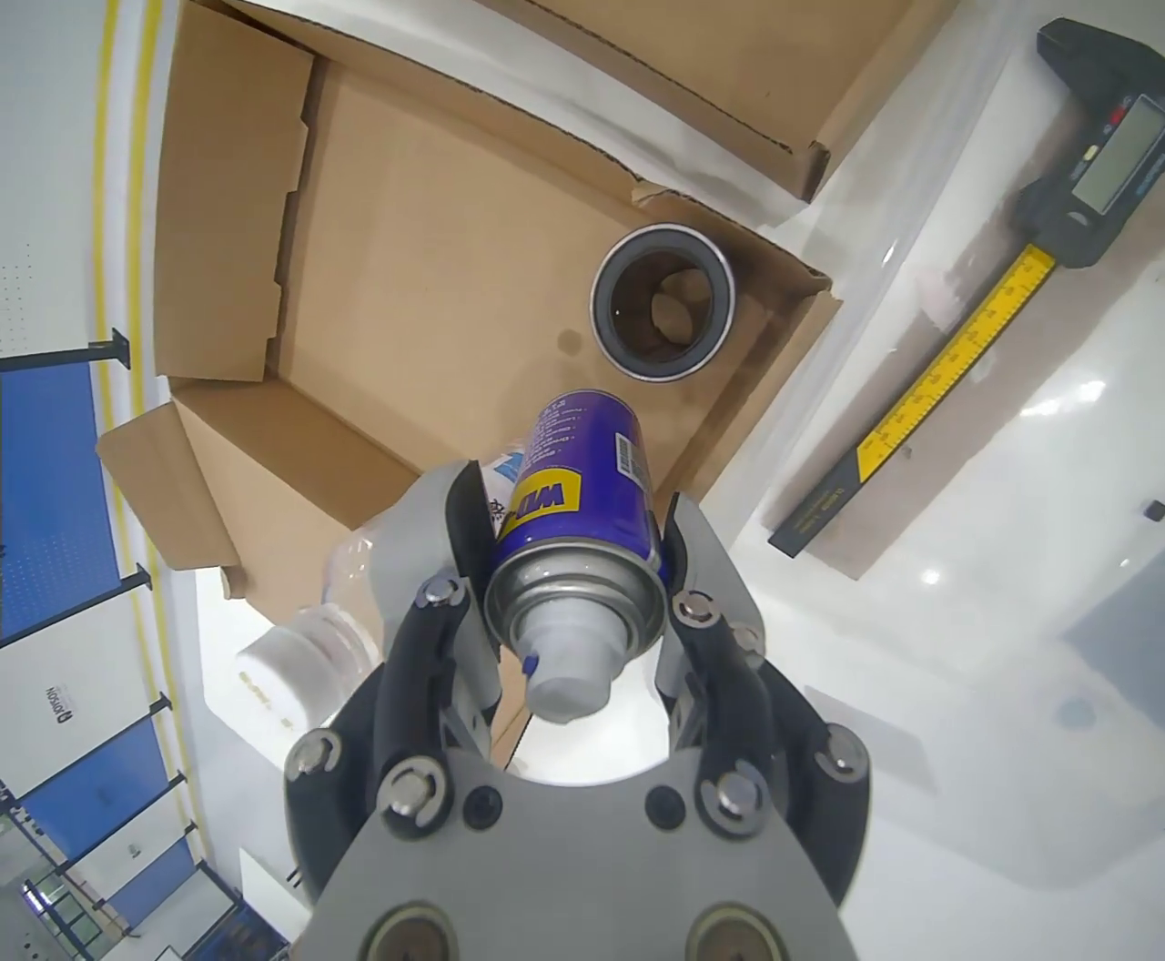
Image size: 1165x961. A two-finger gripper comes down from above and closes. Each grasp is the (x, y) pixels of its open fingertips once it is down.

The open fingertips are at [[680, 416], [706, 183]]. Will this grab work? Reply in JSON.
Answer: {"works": false, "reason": "blocked"}

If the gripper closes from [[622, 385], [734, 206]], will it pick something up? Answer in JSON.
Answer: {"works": false, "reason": "blocked"}

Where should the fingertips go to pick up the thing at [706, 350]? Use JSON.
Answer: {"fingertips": [[577, 297], [781, 313]]}

